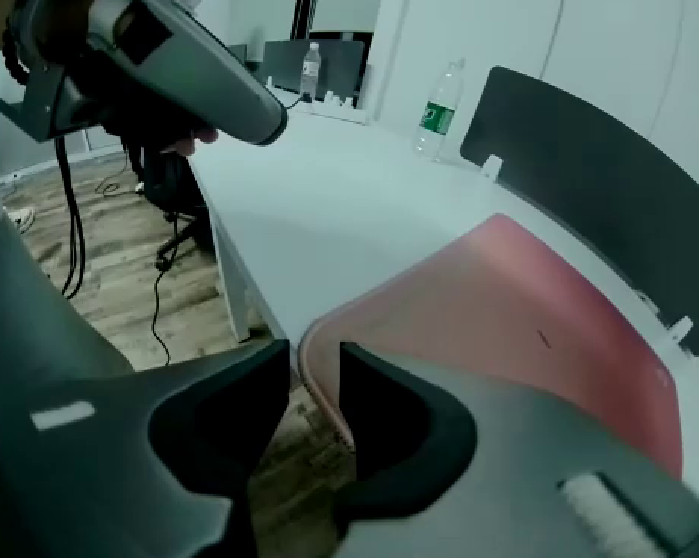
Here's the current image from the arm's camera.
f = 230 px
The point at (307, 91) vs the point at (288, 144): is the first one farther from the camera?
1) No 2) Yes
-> 2
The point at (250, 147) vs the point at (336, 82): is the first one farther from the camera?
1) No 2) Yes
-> 1
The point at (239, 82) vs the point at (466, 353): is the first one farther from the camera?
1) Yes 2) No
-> 2
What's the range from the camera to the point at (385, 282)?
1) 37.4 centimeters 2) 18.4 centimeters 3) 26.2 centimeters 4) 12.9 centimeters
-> 2
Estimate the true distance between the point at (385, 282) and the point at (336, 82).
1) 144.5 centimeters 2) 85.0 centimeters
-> 2
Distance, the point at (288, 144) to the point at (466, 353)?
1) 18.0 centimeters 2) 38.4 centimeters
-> 2
